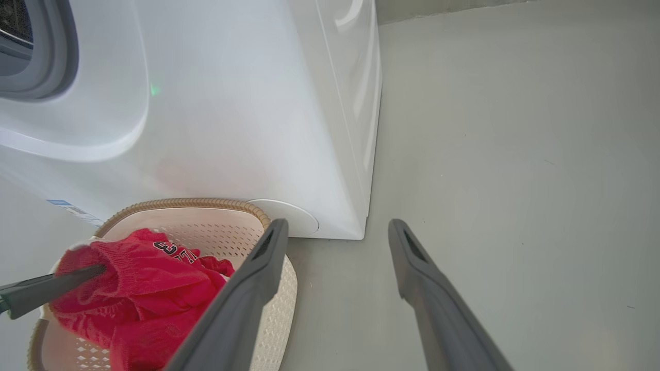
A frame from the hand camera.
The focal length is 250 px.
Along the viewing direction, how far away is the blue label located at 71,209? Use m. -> 0.491
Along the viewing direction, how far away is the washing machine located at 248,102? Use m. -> 0.200
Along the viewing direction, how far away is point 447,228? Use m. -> 0.394
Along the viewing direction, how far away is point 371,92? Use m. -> 0.429
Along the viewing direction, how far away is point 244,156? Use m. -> 0.257
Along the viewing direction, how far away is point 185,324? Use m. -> 0.312
